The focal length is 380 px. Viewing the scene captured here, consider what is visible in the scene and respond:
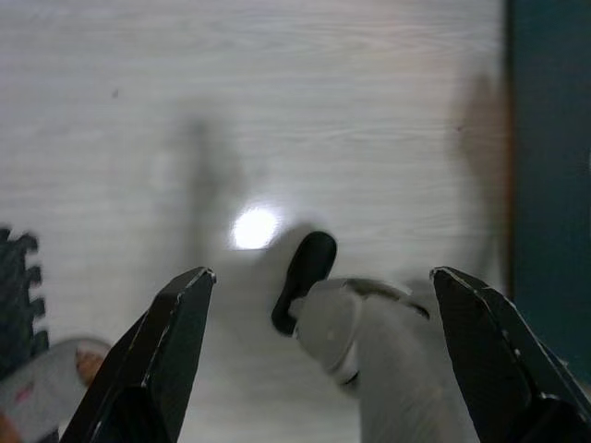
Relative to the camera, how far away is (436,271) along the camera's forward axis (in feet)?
0.382

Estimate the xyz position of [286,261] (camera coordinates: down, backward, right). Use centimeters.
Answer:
(7.0, -63.1, -1.8)

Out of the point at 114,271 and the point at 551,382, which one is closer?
the point at 551,382

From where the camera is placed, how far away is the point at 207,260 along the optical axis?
0.608 m

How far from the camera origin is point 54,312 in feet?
1.897

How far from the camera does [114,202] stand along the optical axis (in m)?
0.592

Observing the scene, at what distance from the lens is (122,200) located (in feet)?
1.945

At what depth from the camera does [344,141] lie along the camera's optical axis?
2.117ft

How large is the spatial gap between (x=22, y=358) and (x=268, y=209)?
0.423m

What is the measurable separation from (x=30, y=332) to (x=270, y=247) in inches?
15.00

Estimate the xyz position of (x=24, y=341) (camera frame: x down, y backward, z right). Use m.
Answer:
(0.180, -0.552, -0.402)

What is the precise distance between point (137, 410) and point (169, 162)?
0.574 m

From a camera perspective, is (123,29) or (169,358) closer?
(169,358)

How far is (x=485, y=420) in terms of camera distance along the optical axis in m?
0.079

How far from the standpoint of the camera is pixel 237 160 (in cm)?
61.6

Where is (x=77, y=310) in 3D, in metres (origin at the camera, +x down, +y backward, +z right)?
(0.141, -0.583, -0.343)

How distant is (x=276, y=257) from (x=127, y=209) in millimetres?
248

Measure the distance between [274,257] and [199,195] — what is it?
0.521 feet

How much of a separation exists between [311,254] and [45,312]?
0.420 m

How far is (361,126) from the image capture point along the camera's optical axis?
653 millimetres

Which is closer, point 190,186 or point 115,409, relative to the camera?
point 115,409
